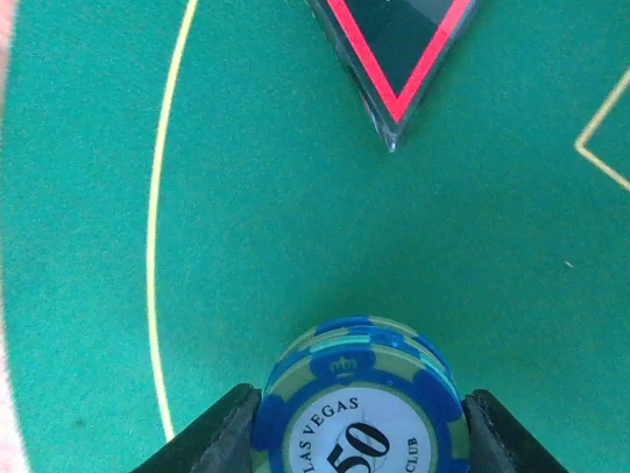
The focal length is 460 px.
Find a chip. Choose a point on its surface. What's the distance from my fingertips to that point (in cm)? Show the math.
Where the fingertips would meet: at (364, 412), depth ≈ 9.5 cm
Chip: at (362, 446), depth ≈ 8.2 cm
Ahead = object depth - fingertip depth = 8.2 - 9.5 = -1.3 cm
Right of the fingertips ≈ 0.0 cm
Down from the fingertips ≈ 0.1 cm
Total distance = √(ahead² + right² + down²) = √((-1.3)² + 0.0² + 0.1²) = 1.3 cm
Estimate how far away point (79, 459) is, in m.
0.113
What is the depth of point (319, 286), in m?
0.108
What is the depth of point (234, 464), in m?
0.074
